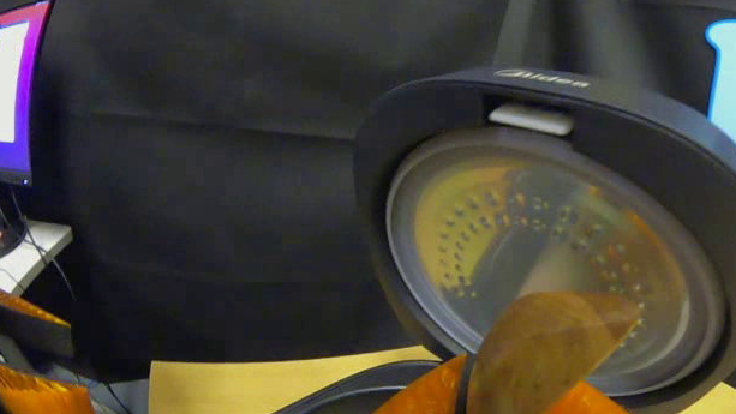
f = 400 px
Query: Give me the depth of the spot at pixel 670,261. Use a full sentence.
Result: Relative to the camera, the spot at pixel 670,261 sits at a depth of 0.107 m.
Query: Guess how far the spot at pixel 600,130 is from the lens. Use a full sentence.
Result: The photo places the spot at pixel 600,130 at a depth of 0.095 m.
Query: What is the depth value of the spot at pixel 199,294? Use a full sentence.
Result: In camera coordinates, the spot at pixel 199,294 has a depth of 0.971 m.
